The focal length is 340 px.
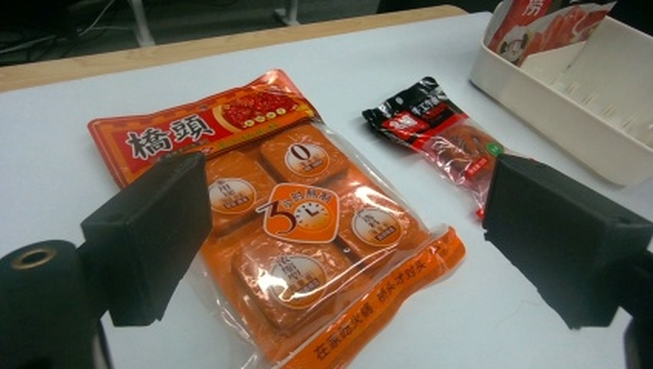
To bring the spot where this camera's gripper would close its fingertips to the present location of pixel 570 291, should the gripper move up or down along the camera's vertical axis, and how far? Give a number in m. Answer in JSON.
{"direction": "down", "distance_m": 0.027}

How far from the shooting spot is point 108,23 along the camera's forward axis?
158.7 centimetres

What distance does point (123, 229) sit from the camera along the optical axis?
61 millimetres

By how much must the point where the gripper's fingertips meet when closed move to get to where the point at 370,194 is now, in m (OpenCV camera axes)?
(0.029, 0.012, 0.148)

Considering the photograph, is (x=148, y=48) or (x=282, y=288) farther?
(x=148, y=48)

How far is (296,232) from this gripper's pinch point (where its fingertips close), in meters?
0.12

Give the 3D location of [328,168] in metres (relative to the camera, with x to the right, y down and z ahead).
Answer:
(0.002, -0.013, 0.267)

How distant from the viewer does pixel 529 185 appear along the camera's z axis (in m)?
0.08

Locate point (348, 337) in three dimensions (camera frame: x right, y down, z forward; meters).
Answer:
(0.013, 0.091, 0.198)

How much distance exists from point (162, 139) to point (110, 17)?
180.4 centimetres

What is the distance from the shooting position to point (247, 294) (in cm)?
19.7

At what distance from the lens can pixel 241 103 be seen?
32.2 cm

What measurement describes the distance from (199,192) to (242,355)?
0.14m

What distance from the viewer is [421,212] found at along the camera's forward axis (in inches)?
10.92

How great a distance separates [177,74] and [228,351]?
283 millimetres

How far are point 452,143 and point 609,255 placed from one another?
262mm

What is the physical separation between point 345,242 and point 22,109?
0.985ft

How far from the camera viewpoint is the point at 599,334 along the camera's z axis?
232 millimetres

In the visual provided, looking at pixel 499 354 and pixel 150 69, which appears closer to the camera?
pixel 499 354

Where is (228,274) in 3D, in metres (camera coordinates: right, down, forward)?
(-0.060, 0.055, 0.205)

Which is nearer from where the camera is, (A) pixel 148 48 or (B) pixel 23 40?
(A) pixel 148 48

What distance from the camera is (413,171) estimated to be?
30.7cm

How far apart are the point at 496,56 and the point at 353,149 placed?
0.708 feet

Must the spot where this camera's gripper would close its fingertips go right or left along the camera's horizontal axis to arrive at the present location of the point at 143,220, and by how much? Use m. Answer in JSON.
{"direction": "left", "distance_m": 0.040}

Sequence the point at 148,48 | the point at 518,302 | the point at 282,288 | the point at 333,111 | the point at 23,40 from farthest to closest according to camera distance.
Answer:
the point at 23,40, the point at 148,48, the point at 333,111, the point at 518,302, the point at 282,288

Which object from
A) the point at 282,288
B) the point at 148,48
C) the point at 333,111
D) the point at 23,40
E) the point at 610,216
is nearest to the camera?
the point at 610,216

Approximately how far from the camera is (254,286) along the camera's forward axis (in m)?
0.20
